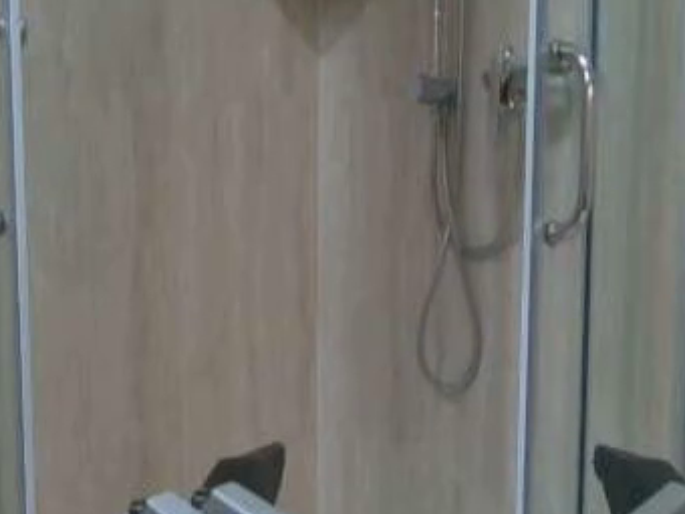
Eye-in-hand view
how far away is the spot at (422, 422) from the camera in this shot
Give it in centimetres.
It's about 129.9 centimetres away.
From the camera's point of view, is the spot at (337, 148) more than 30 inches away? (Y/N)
Y
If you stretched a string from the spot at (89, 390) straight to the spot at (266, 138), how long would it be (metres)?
Looks like 0.492 metres.
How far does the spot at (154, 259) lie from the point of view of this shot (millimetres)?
Around 1228 millimetres.
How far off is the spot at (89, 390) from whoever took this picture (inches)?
45.7 inches from the camera.
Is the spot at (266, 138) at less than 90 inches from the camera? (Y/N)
Y
